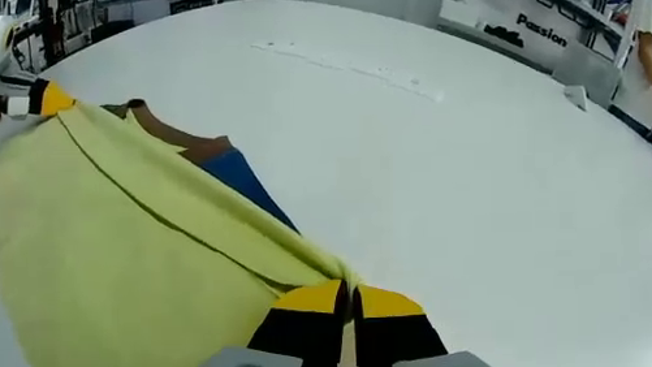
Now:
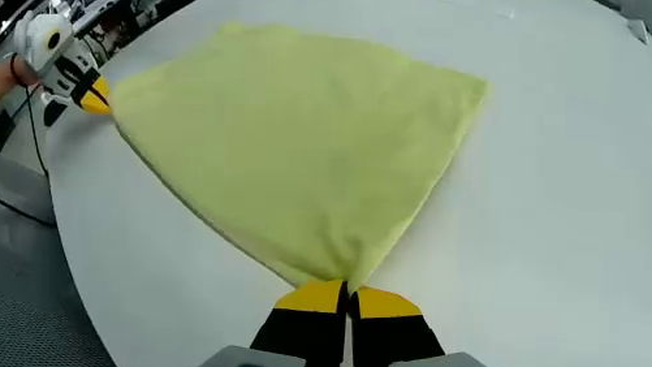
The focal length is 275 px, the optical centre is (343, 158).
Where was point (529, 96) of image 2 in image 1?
[450, 228]
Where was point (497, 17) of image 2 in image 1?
[420, 97]
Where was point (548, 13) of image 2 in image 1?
[482, 88]
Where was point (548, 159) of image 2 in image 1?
[468, 335]
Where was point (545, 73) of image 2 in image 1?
[476, 181]
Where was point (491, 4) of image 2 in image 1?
[414, 79]
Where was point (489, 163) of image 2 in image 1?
hidden
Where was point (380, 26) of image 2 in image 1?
[263, 109]
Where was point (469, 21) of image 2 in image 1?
[382, 104]
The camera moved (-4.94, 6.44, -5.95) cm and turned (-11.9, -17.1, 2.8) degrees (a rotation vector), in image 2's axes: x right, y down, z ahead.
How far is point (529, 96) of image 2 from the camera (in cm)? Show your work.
Same point in image 1: (450, 228)
Lens distortion: too large to triangulate
Depth ≈ 20.4 cm
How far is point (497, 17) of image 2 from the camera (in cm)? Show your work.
Same point in image 1: (420, 97)
Lens distortion: too large to triangulate
Depth ≈ 32.1 cm
